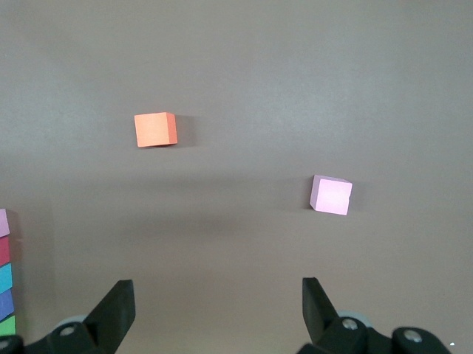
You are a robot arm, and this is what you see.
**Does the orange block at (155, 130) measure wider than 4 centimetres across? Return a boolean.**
True

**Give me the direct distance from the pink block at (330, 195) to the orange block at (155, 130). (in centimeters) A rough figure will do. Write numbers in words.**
Thirty-five centimetres.

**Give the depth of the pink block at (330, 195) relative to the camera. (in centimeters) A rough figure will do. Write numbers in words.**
Fifty-three centimetres.

